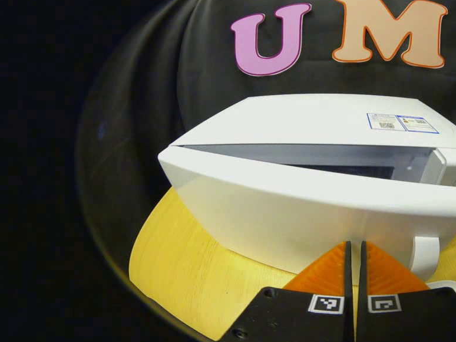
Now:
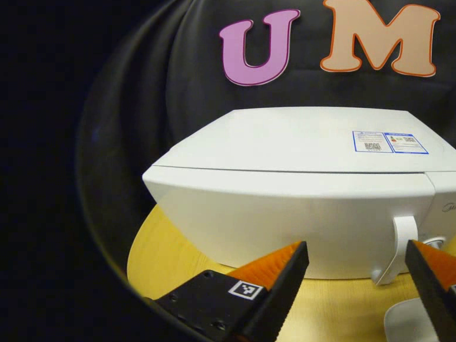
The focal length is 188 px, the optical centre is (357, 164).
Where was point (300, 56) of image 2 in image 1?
[312, 48]
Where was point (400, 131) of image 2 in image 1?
[411, 114]
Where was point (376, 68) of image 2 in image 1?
[387, 59]
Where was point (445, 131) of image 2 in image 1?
[454, 120]
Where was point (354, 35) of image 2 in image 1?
[365, 28]
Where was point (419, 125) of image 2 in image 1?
[428, 110]
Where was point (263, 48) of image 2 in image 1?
[276, 39]
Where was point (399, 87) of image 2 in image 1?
[408, 78]
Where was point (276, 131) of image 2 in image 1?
[294, 113]
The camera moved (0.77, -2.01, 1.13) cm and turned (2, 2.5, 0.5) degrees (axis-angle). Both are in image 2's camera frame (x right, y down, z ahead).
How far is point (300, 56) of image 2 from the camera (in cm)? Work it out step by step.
In image 1: (312, 48)
Lens distortion: too large to triangulate
Depth ≈ 43.1 cm
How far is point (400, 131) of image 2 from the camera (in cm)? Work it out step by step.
In image 1: (411, 114)
Lens distortion: too large to triangulate
Depth ≈ 24.3 cm
